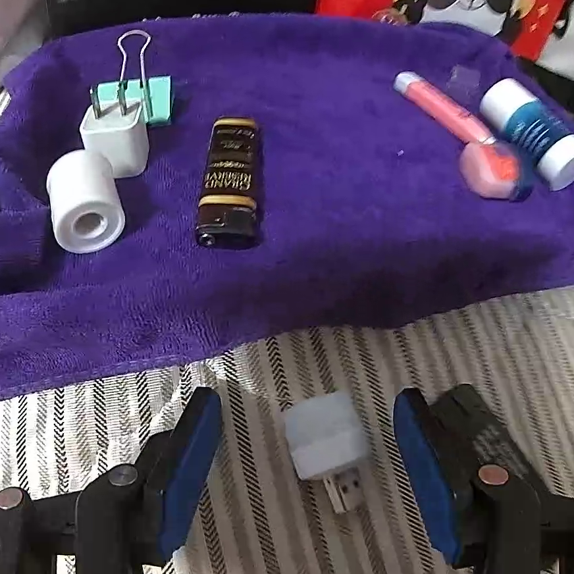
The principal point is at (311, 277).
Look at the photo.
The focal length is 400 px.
Please state where the dark lighter is relative to the camera as three numbers (x, y, z) in cm, using axes x forward, y left, z up. Answer: 15.8, 3.1, 4.5
Can you work out the 3D position of the blue-and-white bottle relative to the camera? Please use x forward, y left, z up and give the numbers in cm. Answer: 20.1, -13.7, 9.6
Taking the camera as the origin, where is the small white USB light? Express it as x, y, z in cm along x forward, y left, z up. Answer: 11.0, -0.6, -4.2
Estimate the camera-relative 3D coordinates of the pink tube. Units: cm. Axes: x forward, y left, z up. Answer: 22.3, -8.2, 11.4
What is the 3D position of the black flat battery relative to the camera, given as x, y, z in cm with axes x forward, y left, z up? Answer: 12.0, -5.9, -4.7
